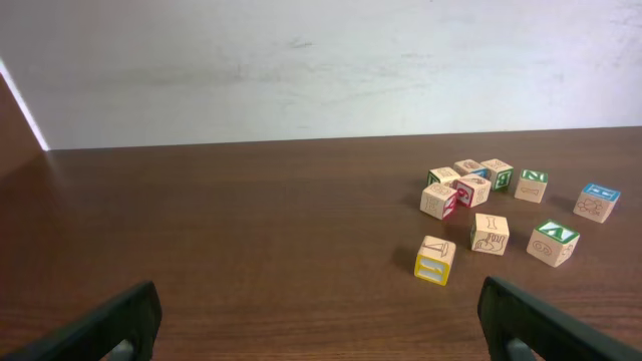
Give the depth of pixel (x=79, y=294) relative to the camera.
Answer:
32.1 centimeters
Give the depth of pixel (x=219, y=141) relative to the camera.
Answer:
63.8 centimeters
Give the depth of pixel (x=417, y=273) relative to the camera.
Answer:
32.1 centimeters
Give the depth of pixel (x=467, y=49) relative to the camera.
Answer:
55.0 centimeters
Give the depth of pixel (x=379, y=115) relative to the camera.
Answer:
61.1 centimeters
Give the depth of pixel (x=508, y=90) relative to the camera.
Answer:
58.6 centimeters
